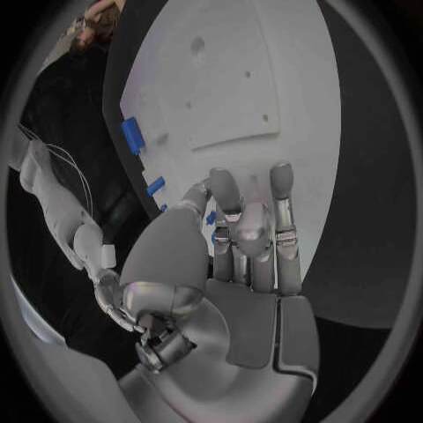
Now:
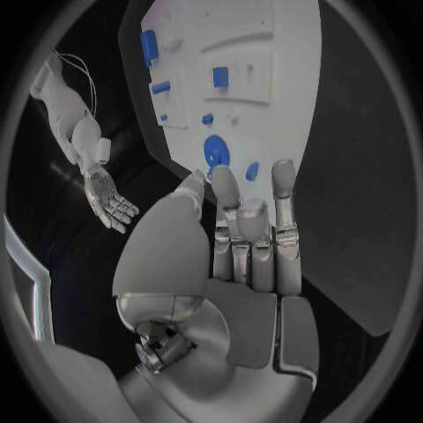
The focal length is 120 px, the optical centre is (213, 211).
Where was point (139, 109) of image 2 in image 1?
[137, 187]
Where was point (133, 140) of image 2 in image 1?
[135, 206]
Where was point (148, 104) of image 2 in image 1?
[145, 185]
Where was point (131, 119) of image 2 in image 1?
[131, 186]
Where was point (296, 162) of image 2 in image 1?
[309, 254]
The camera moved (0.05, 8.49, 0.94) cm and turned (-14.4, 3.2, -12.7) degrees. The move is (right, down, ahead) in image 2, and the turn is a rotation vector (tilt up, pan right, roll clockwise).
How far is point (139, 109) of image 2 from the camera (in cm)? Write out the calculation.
Match in image 1: (137, 187)
Lens distortion: too large to triangulate
Estimated depth ≈ 38.3 cm
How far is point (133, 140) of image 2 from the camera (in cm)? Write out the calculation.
Match in image 1: (135, 206)
Lens distortion: too large to triangulate
Estimated depth ≈ 92.4 cm
